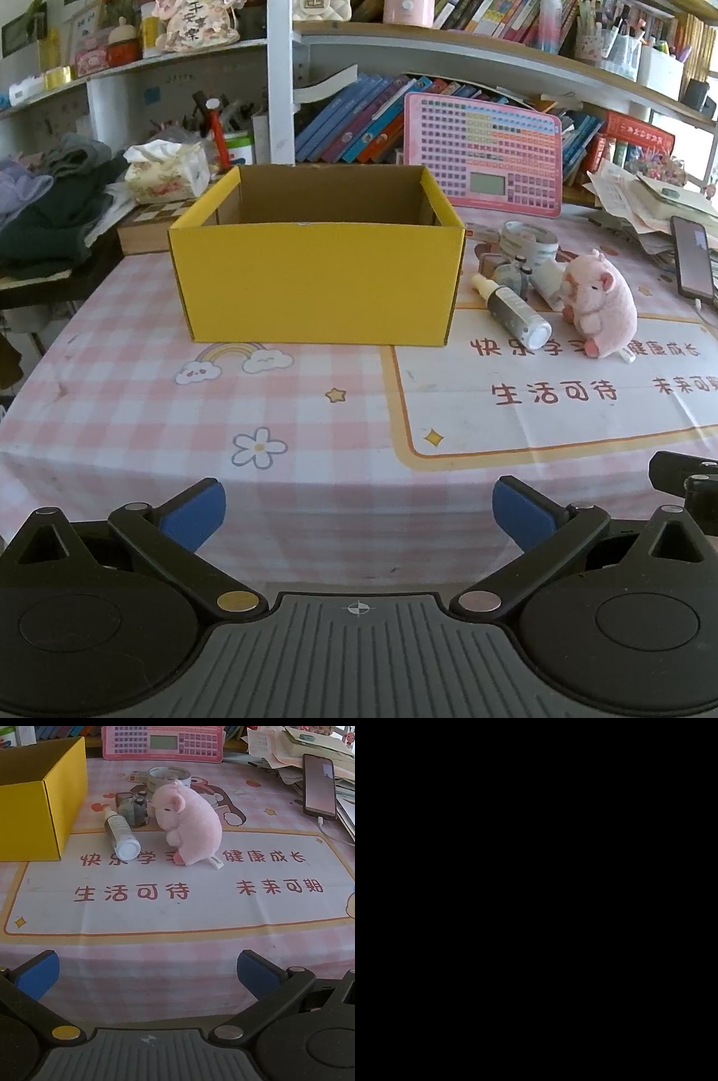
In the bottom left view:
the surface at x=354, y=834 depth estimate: 45.9cm.
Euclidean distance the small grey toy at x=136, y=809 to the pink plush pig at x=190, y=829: 11.4cm.
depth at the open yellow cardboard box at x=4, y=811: 29.1cm.
